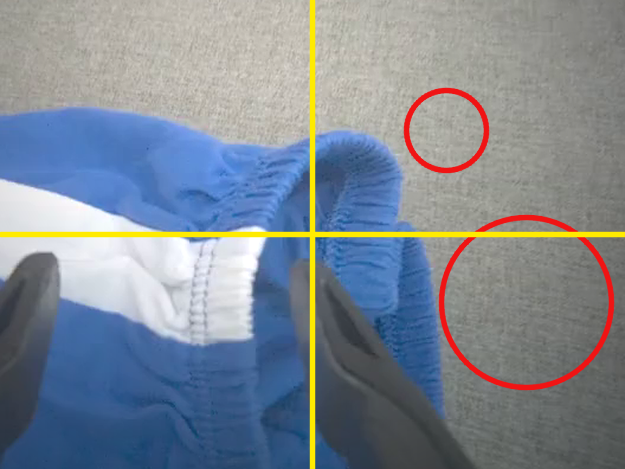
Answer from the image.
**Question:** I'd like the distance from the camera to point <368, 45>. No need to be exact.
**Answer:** About 235 mm

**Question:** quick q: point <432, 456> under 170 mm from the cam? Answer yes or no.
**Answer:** Yes

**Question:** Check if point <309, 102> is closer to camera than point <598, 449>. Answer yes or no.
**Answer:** No

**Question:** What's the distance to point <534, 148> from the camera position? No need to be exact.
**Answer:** About 213 mm

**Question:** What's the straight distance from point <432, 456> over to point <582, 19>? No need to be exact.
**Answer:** About 215 mm

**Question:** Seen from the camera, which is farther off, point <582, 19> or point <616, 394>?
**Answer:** Point <582, 19>

